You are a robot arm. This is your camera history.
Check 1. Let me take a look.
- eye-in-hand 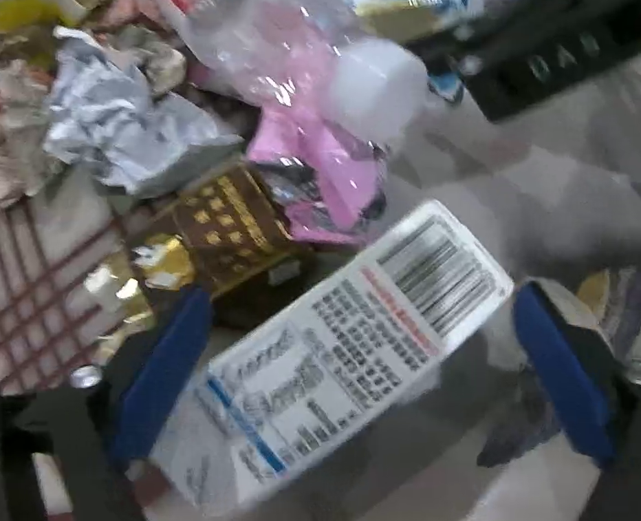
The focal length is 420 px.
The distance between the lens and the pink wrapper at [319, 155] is 5.1 inches.
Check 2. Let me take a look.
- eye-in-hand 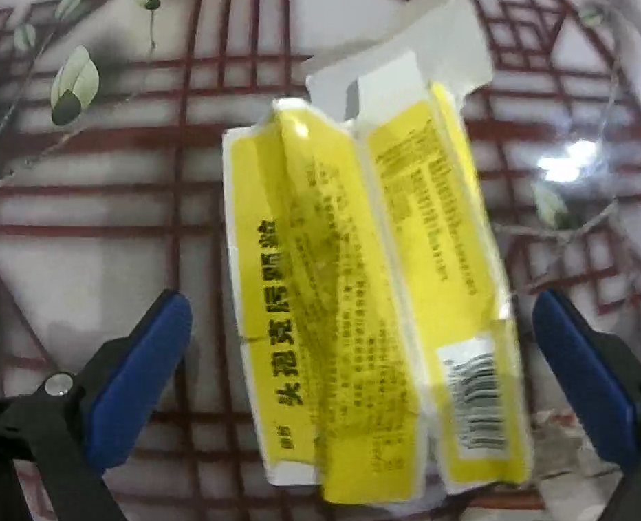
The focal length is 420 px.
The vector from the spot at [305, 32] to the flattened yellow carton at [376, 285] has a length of 5.0 inches.
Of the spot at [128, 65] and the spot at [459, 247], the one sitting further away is the spot at [128, 65].
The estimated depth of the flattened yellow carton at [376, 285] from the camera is 4.0 inches.
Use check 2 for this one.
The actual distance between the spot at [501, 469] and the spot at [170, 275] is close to 4.7 inches.
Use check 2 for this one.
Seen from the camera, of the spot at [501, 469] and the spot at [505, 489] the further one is the spot at [505, 489].
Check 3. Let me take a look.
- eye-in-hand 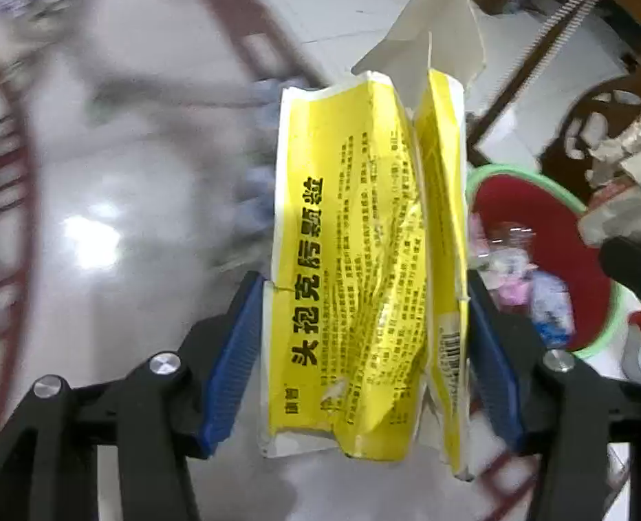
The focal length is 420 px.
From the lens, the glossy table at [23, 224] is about 8.6 inches away.
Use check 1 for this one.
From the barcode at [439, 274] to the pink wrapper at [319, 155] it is 2.0 inches.
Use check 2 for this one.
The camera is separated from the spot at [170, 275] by 5.6 inches.
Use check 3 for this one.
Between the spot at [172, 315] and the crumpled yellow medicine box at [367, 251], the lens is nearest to the crumpled yellow medicine box at [367, 251].
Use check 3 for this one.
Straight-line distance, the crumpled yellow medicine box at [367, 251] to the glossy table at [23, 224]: 8.9 inches.
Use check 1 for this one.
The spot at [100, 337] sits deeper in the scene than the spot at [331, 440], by 2.6 inches.
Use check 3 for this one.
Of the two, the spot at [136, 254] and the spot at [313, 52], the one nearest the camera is the spot at [136, 254].
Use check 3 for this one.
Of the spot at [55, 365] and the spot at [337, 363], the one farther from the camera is the spot at [55, 365].
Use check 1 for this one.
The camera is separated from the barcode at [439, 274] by 4.5 inches.
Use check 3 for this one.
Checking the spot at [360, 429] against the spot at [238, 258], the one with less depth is the spot at [360, 429].
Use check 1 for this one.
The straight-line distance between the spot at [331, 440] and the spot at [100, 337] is 4.7 inches.
